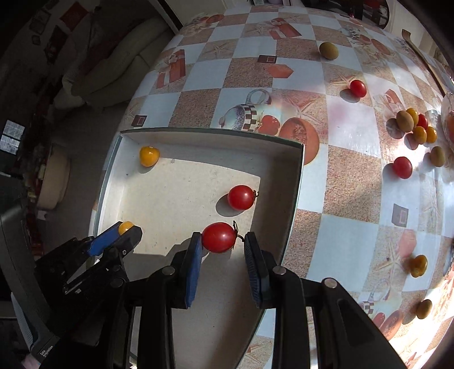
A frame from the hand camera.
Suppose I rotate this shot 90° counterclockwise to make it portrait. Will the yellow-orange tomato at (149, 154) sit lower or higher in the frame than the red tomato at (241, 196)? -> Lower
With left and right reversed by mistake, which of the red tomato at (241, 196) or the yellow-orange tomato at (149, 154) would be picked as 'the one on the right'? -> The yellow-orange tomato
